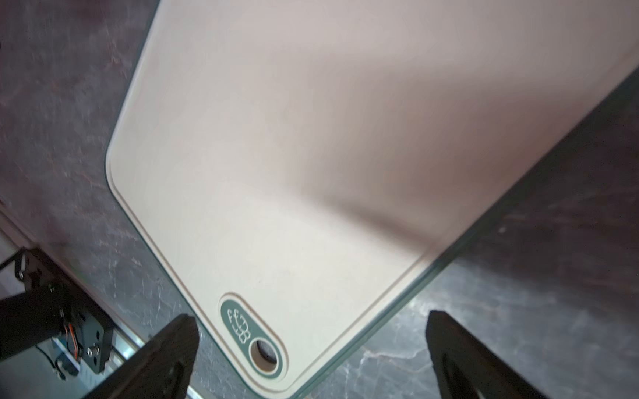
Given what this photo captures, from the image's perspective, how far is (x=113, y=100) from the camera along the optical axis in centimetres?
24.7

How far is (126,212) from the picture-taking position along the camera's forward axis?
0.259 meters

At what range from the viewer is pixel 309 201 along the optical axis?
0.166 metres

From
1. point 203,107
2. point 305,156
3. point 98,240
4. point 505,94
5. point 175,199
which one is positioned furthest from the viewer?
point 98,240

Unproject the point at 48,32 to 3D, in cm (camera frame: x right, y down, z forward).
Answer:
(-33.4, -19.2, 28.1)

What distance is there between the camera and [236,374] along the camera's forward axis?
221 millimetres

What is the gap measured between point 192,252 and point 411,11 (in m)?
0.231

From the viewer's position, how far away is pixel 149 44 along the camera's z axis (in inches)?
8.09

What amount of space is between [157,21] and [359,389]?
0.312 metres

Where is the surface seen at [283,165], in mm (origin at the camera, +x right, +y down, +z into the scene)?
(-25, -22, 170)

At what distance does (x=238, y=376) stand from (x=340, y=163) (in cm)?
19.8

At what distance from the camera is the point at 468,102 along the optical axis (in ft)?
0.411

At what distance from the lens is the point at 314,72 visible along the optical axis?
15.2 centimetres

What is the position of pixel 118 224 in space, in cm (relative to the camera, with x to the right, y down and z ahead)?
(-22.6, 2.5, 26.8)

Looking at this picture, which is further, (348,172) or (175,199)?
(175,199)

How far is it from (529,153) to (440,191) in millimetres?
40

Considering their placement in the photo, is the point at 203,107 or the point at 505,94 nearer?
the point at 505,94

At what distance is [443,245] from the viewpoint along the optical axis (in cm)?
13.8

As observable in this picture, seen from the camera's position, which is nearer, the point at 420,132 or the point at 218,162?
the point at 420,132

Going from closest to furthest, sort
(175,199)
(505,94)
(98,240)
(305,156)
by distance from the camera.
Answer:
(505,94), (305,156), (175,199), (98,240)

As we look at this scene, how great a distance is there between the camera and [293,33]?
0.155 metres

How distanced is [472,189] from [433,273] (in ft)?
0.155
